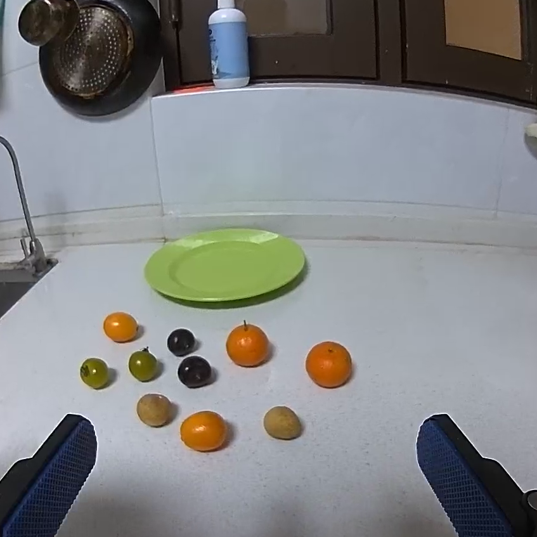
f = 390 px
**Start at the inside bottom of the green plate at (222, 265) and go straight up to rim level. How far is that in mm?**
17

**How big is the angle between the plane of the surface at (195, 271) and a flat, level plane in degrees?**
3

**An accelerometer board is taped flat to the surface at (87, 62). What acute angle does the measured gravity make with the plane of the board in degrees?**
3

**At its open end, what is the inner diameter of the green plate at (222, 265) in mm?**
192

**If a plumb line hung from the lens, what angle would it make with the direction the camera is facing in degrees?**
64

